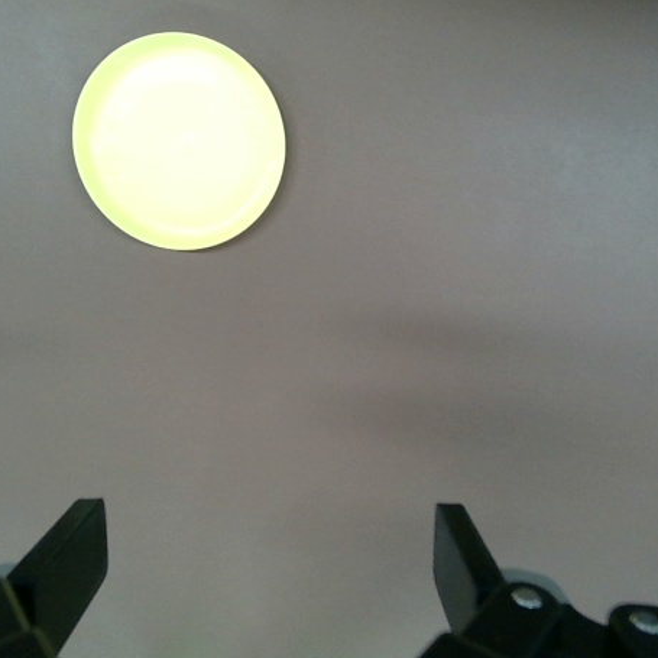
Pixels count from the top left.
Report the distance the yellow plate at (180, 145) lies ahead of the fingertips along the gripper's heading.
That'd be 36.4 centimeters.

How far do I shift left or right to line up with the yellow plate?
10.6 centimeters to the left, approximately.

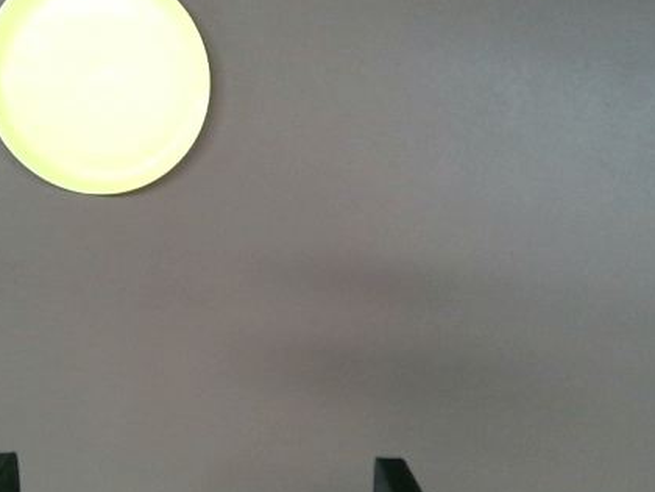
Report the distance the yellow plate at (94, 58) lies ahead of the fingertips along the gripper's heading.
That'd be 36.2 centimeters.

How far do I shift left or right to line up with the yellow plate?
10.9 centimeters to the left, approximately.

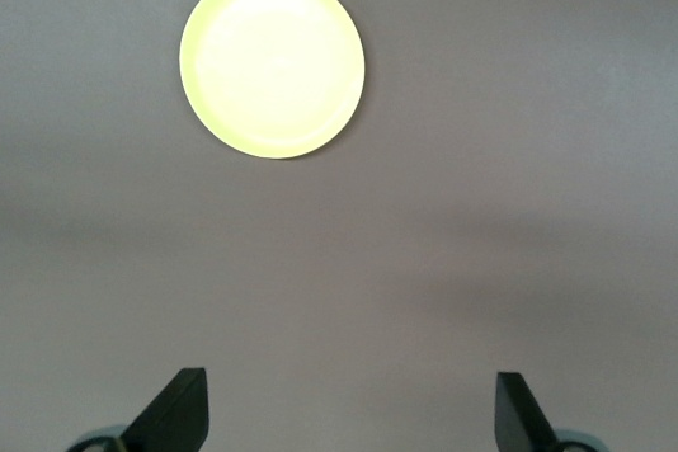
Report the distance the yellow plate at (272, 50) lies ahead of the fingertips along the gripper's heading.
That'd be 36.5 centimeters.

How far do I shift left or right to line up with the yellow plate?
10.6 centimeters to the left, approximately.

